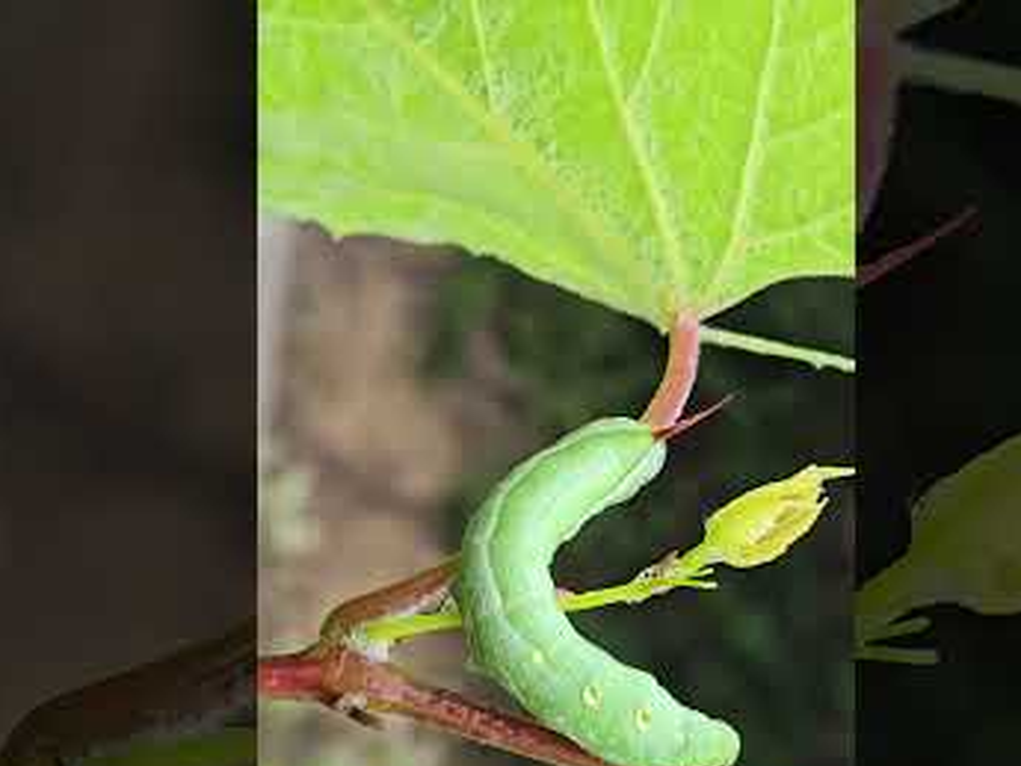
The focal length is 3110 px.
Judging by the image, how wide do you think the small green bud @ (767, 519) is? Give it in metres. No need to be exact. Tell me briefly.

About 0.01 metres.

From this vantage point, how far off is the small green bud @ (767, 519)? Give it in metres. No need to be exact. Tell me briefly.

Somewhere near 0.46 metres.

